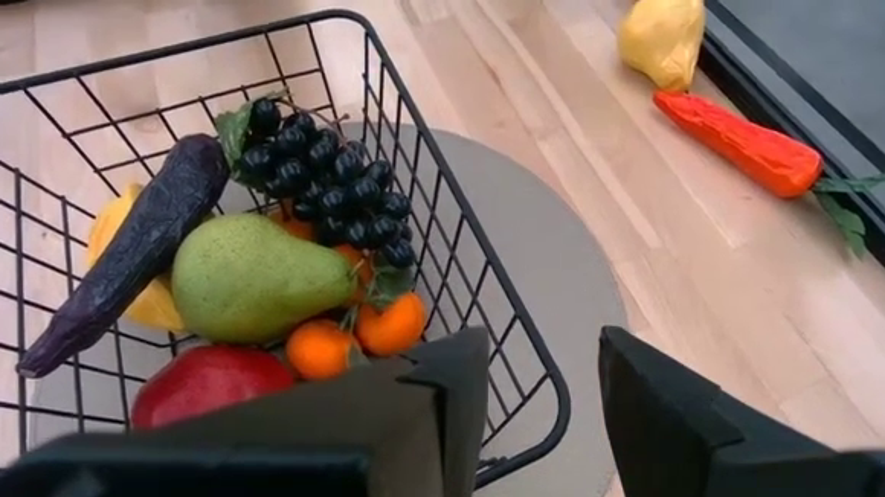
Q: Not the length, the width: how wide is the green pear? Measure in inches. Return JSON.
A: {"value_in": 3.9}
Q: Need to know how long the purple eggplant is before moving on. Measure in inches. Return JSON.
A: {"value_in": 6.2}
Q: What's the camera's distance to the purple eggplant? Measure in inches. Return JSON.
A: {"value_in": 10.0}
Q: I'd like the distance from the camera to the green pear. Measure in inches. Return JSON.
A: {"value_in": 10.4}
